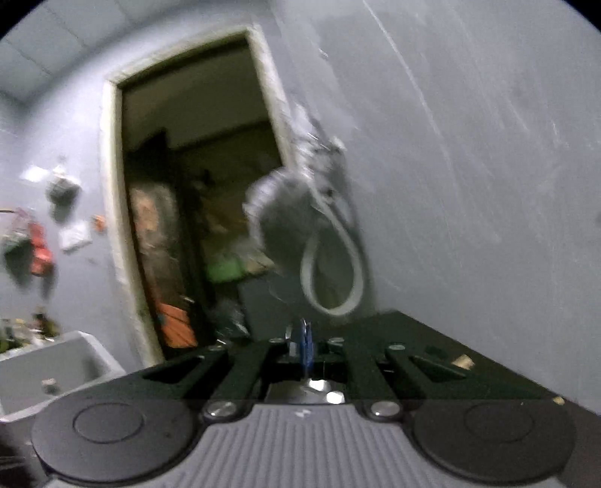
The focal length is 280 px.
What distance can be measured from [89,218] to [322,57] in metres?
1.033

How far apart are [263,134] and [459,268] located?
7.141 feet

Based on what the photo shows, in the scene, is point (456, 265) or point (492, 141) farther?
point (456, 265)

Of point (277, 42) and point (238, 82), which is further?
point (238, 82)

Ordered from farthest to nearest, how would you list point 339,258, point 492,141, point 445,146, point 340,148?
point 339,258 > point 340,148 > point 445,146 > point 492,141

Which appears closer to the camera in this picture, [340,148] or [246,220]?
[340,148]

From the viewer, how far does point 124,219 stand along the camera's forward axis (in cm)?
94.6

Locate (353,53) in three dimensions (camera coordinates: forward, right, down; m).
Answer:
(0.418, 0.093, -0.393)

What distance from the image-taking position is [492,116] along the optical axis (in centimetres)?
18.8

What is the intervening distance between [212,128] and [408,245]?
2.069 m

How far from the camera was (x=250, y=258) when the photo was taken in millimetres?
2177

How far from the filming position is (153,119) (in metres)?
1.609

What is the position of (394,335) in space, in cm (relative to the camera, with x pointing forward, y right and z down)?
(48.1, 16.5, 13.8)

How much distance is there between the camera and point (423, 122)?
0.309 m

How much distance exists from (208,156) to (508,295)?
2365mm

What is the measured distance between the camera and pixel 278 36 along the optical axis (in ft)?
3.008

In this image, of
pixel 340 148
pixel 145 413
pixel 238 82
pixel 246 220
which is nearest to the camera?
pixel 145 413

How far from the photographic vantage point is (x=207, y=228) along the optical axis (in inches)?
84.41

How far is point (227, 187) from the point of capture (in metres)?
2.163

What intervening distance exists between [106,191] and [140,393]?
45.78 inches

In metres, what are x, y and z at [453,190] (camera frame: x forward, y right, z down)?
(0.298, 0.182, -0.085)

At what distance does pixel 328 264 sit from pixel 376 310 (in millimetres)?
214

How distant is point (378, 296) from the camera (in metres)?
0.798
